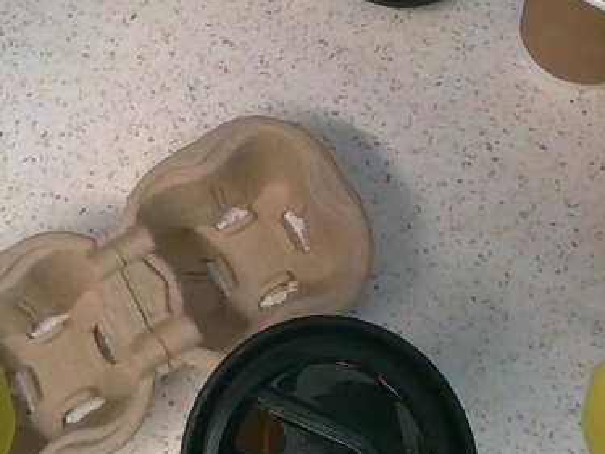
> Suppose I flip the picture like a mirror. Where does the takeout coffee land relative to the pulp carrier: right or left?
left
> A vertical line starts at the photo's centre and slides sideways. To reach a side edge without ever crossing the pulp carrier, which way should it slide, left or right?
right
> Suppose we store range-from-camera for the pulp carrier and the takeout coffee. Which gets the minimum of the two ranges, the takeout coffee or the pulp carrier?
the takeout coffee
